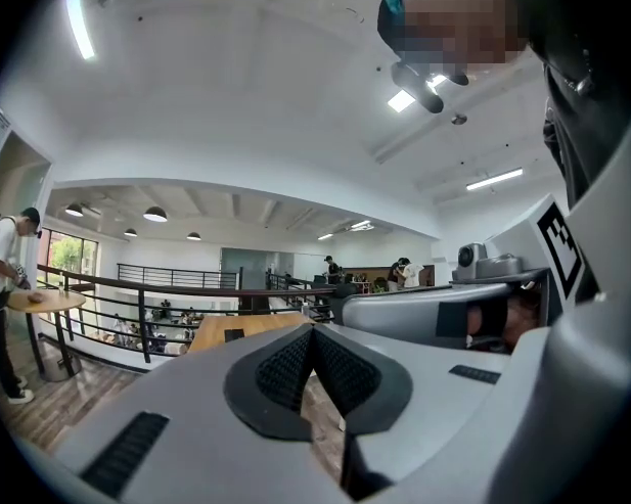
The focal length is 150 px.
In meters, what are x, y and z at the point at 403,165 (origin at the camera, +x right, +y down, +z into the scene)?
(1.804, -1.773, 2.654)

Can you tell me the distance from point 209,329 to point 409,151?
147.89 inches

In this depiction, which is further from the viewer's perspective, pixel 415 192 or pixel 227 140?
pixel 415 192

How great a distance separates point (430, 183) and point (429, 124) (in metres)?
1.700

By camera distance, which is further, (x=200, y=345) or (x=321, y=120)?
(x=321, y=120)

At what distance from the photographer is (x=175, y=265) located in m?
4.950

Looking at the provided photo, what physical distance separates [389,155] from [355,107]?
3.414 ft

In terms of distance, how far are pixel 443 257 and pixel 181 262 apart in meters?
8.997

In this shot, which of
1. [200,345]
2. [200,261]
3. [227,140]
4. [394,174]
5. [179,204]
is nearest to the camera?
[200,345]

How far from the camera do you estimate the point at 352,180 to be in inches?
87.85

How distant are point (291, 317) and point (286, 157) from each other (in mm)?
1892

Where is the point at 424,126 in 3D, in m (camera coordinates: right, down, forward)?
(1.692, -1.927, 1.668)

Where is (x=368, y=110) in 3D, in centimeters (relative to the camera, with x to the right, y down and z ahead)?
(79.4, -208.7, 172.8)

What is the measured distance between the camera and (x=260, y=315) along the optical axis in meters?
1.406

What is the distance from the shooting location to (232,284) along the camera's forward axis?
6.014 m

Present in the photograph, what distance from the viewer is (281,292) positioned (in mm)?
1654

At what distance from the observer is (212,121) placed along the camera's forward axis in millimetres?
1364

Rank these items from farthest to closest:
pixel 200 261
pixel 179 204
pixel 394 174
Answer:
pixel 200 261
pixel 179 204
pixel 394 174

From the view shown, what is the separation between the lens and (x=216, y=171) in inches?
53.86

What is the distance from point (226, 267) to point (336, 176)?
5996 millimetres

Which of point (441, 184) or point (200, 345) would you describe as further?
point (441, 184)

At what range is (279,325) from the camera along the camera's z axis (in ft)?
3.899

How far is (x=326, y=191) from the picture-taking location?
6.471ft
